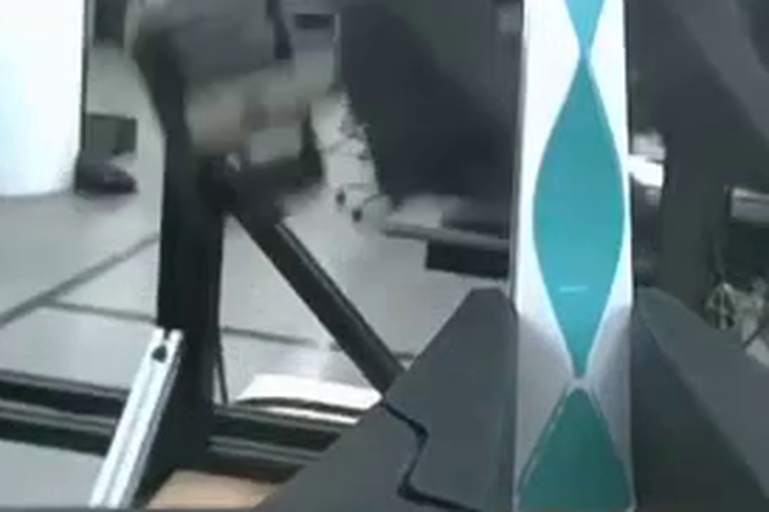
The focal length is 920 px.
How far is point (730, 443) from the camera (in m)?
0.07
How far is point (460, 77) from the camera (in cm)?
19.4
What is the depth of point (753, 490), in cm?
6.4
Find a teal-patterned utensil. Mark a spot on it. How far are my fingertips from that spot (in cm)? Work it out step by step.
Where the fingertips would meet: at (566, 323), depth ≈ 10.9 cm
Teal-patterned utensil: at (573, 77), depth ≈ 10.2 cm
Ahead = object depth - fingertip depth = 10.2 - 10.9 = -0.7 cm
Right of the fingertips ≈ 0.0 cm
Down from the fingertips ≈ -2.9 cm
Distance = √(ahead² + right² + down²) = √((-0.7)² + 0.0² + (-2.9)²) = 3.0 cm
